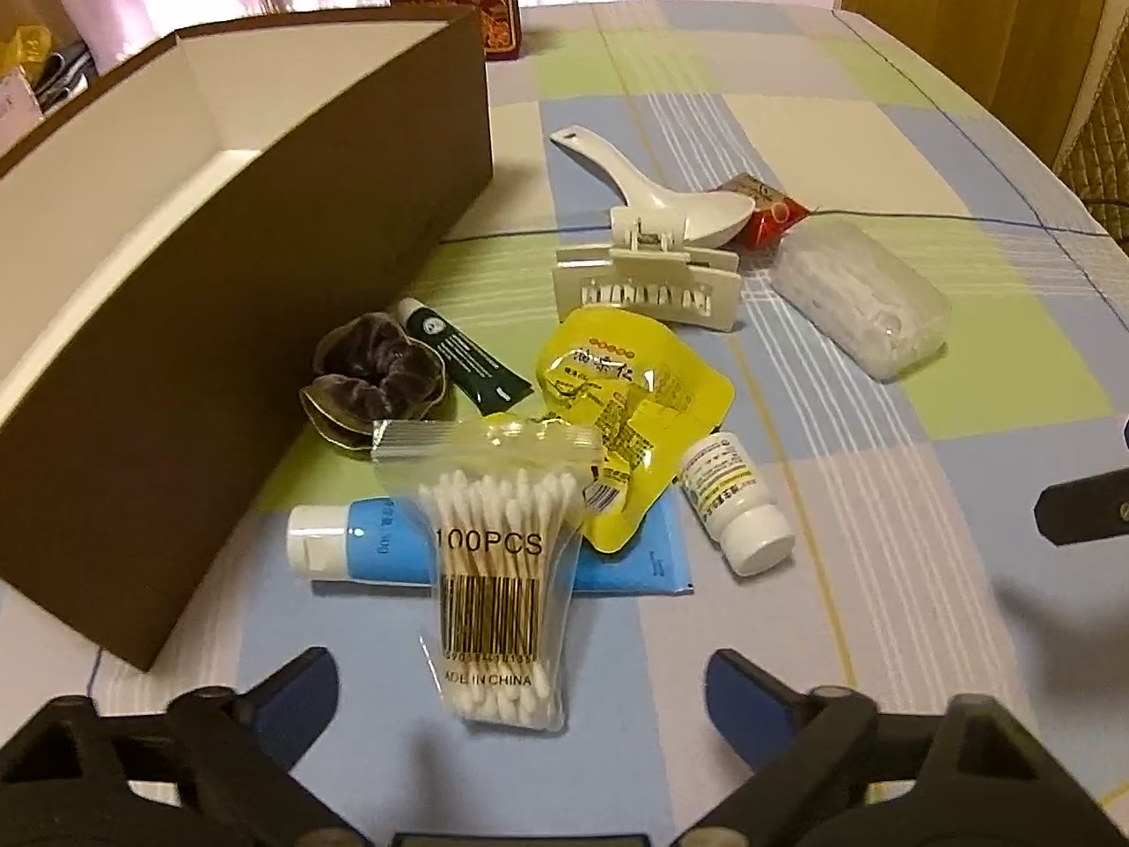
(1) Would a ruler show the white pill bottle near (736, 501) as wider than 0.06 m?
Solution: no
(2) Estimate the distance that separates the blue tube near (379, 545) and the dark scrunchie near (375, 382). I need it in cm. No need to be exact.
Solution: approx. 8 cm
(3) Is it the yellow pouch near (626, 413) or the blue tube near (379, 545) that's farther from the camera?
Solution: the yellow pouch
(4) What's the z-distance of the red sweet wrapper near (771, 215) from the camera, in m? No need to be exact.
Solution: approx. 0.31 m
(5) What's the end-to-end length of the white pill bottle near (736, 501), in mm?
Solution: approx. 52 mm
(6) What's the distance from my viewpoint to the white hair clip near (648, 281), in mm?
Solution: approx. 280 mm
